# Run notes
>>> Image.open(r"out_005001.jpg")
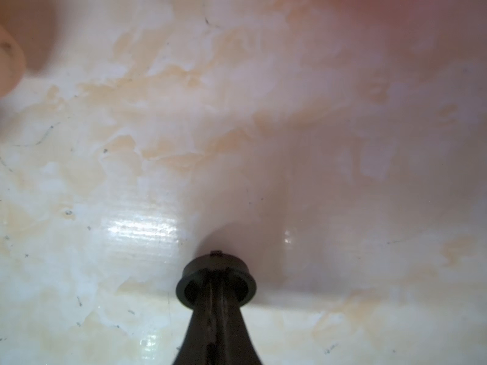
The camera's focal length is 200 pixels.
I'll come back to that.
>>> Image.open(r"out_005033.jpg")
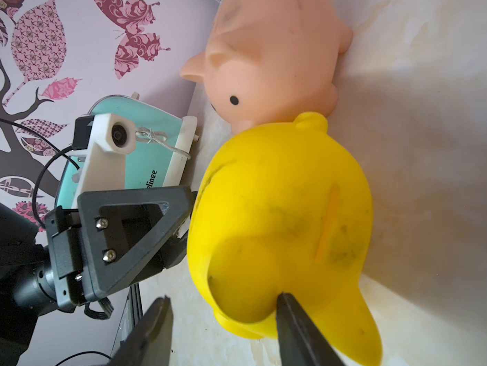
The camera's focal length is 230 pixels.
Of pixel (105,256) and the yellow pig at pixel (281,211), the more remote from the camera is pixel (105,256).
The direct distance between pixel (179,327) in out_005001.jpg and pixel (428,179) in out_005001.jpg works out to 14.2 centimetres.
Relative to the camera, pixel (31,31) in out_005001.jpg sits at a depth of 7.4 centimetres.
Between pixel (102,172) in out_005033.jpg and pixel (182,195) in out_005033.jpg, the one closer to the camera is pixel (182,195) in out_005033.jpg.
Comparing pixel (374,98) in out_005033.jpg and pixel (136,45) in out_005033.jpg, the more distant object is pixel (136,45) in out_005033.jpg.
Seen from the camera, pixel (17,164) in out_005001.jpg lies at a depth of 8.6 centimetres.
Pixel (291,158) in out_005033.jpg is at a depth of 9.9 centimetres.
